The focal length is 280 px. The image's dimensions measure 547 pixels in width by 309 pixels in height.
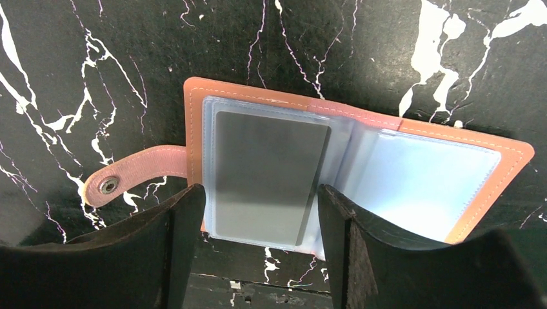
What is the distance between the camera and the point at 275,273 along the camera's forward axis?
0.682ft

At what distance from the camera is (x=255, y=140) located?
137mm

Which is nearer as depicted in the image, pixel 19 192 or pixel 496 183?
pixel 496 183

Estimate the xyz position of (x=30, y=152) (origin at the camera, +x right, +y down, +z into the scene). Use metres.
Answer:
(-0.154, -0.003, 0.175)

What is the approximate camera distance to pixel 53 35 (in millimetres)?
131

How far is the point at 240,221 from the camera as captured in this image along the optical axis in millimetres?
167

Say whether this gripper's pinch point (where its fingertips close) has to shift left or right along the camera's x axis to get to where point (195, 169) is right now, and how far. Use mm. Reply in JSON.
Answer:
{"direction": "left", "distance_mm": 35}

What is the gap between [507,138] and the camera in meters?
0.126

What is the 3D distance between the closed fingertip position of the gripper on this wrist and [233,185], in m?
0.015

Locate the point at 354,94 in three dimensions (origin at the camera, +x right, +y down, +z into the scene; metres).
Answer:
(0.036, -0.028, 0.126)

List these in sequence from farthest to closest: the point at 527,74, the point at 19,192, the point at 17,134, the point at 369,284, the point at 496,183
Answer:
the point at 19,192 → the point at 17,134 → the point at 496,183 → the point at 527,74 → the point at 369,284

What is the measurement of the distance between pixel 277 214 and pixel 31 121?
15.3 centimetres

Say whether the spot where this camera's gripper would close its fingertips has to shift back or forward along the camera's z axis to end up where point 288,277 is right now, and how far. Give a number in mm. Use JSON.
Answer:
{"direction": "forward", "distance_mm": 60}

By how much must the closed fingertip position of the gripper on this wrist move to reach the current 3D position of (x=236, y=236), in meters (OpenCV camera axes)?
(-0.016, 0.032, 0.027)

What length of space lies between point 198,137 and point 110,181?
47 mm

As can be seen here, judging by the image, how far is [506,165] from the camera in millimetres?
128

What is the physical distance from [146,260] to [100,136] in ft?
0.359

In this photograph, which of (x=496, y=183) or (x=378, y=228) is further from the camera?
(x=496, y=183)

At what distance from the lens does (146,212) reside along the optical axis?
0.330 feet

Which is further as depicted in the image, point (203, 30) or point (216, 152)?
point (216, 152)

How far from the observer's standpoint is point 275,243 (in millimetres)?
175

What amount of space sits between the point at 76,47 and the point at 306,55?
110 millimetres

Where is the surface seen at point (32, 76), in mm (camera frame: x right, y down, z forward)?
(-127, -42, 145)

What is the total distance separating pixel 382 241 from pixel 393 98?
7.7cm

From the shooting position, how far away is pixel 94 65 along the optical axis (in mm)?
136

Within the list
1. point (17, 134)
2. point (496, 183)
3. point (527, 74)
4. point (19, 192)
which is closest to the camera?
point (527, 74)

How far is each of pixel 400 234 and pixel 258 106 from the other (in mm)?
79
